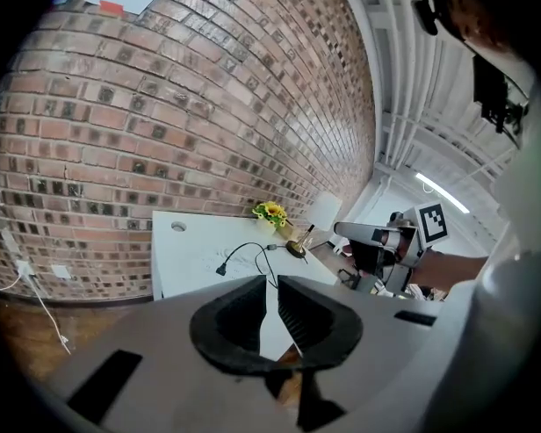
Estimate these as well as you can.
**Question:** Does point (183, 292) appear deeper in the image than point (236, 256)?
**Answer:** no

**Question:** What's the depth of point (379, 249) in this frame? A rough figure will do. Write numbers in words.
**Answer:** nineteen centimetres

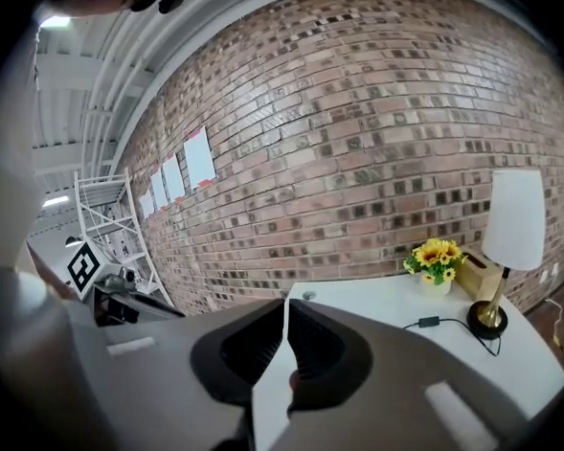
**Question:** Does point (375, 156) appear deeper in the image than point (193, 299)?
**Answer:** no

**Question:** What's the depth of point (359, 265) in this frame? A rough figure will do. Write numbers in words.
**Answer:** fifty-four centimetres

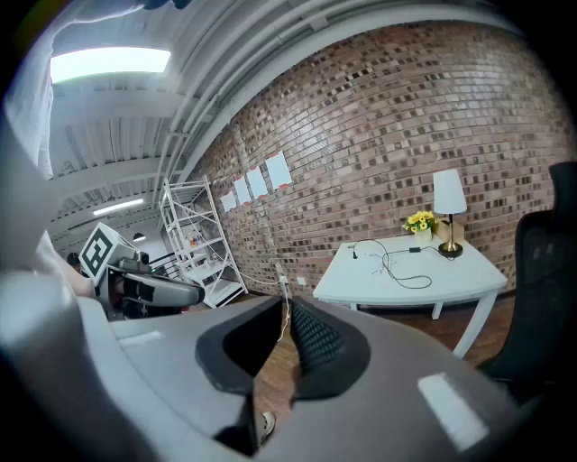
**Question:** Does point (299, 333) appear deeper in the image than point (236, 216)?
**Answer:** no

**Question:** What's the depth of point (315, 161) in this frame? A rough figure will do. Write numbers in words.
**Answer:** ninety-seven centimetres

